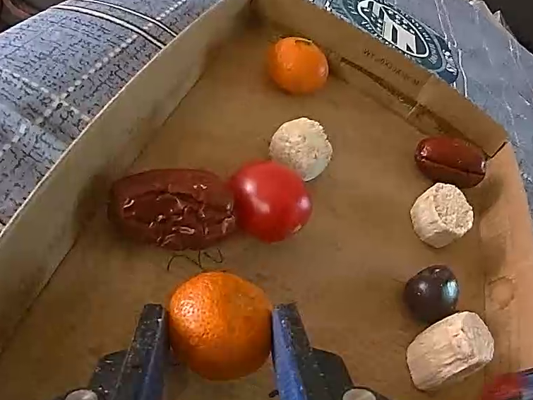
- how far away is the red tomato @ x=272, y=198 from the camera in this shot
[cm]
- 15.3 cm.
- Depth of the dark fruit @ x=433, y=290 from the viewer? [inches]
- 6.4 in.
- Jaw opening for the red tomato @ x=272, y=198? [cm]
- 2.8 cm.
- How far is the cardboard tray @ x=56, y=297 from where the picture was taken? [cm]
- 13.1 cm.
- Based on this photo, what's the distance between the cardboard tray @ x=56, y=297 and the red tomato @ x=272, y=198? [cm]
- 8.1 cm.
